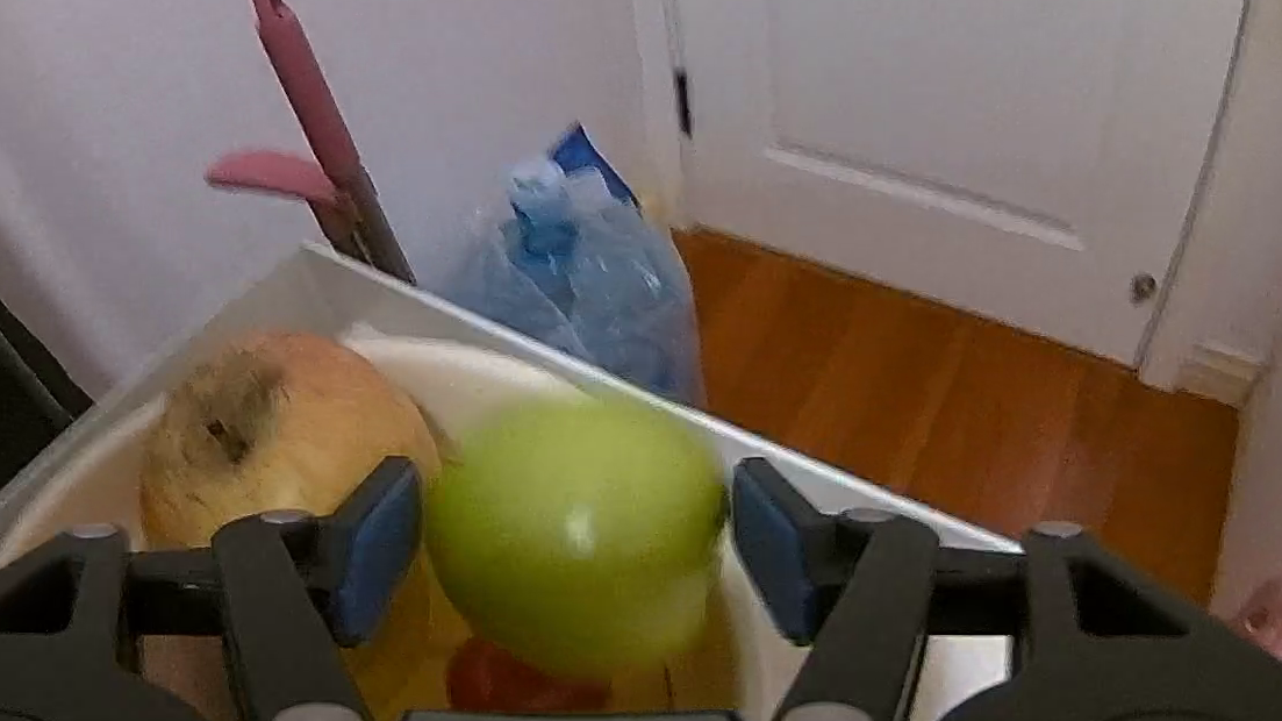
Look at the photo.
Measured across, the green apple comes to 1.8 in.
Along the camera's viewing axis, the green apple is 4.6 in out.
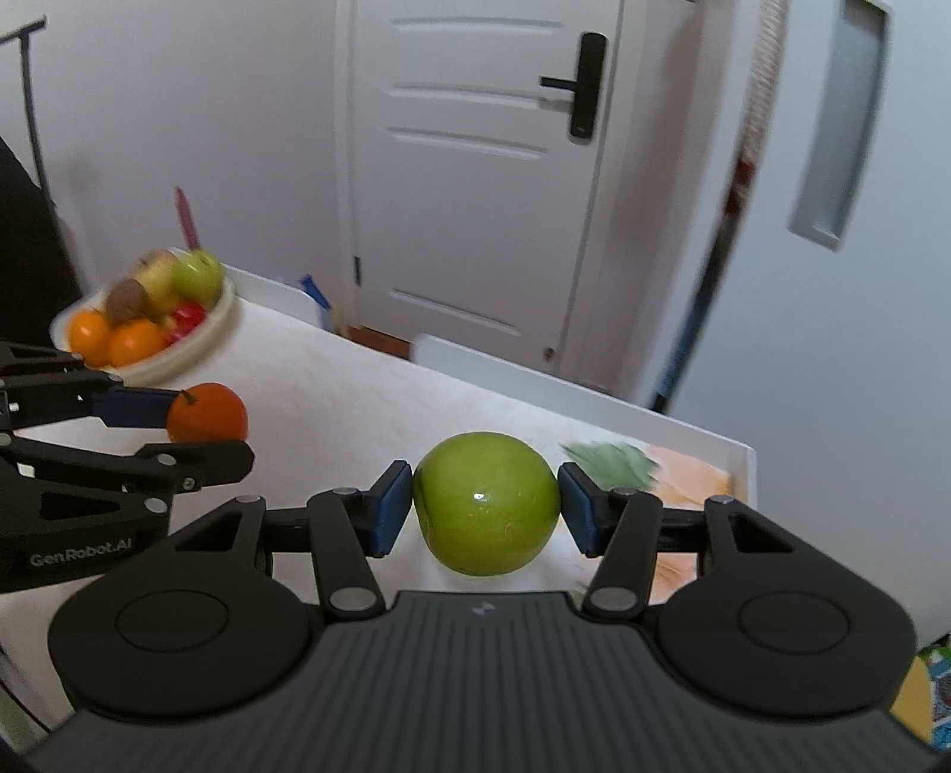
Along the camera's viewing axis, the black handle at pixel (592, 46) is 32.0 in out.
